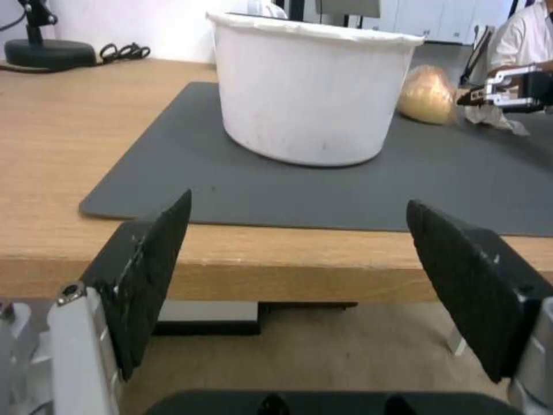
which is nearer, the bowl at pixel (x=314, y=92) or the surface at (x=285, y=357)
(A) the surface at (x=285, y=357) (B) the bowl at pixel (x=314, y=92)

B

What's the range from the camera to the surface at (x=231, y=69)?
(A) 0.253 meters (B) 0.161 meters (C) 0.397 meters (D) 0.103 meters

A

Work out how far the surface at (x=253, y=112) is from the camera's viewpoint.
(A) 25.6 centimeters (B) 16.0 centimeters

A

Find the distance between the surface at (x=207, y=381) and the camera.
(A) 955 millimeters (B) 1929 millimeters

A

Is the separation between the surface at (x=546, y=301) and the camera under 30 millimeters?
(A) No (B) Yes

A

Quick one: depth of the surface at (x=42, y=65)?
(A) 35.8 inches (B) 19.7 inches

B

